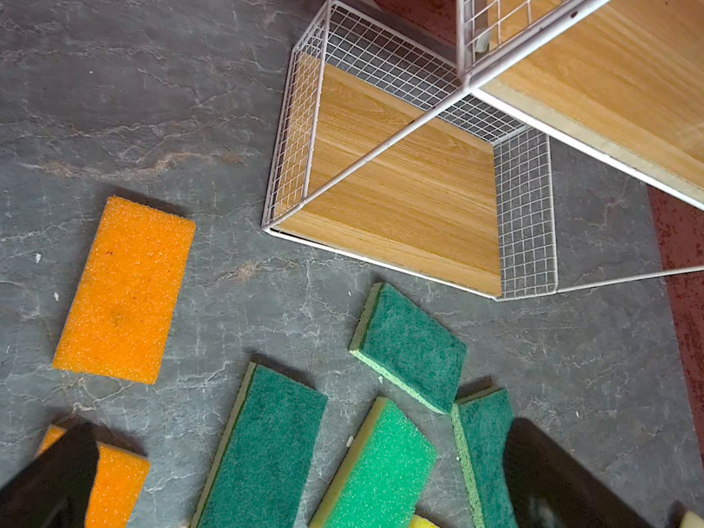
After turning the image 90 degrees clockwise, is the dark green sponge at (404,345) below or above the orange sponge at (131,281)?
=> Below
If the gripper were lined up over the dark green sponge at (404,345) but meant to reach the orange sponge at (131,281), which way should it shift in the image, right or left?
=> Left
